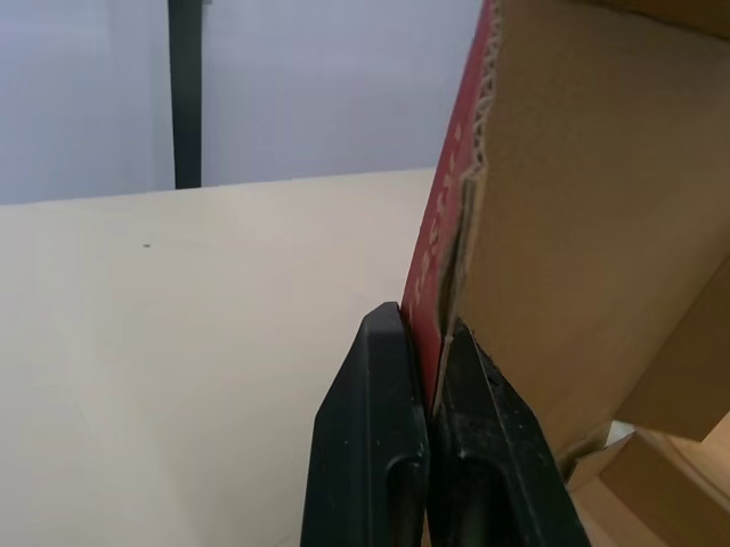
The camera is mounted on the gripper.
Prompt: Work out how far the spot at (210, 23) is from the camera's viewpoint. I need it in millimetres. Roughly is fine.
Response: 542 mm

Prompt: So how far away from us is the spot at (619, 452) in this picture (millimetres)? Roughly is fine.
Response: 262 mm

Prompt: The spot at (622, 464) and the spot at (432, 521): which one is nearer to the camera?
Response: the spot at (432, 521)

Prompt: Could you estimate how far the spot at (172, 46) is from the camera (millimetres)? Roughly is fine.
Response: 530 mm

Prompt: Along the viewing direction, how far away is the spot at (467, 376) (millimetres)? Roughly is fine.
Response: 68 mm

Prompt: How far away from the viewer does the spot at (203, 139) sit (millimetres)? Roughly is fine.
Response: 623 mm

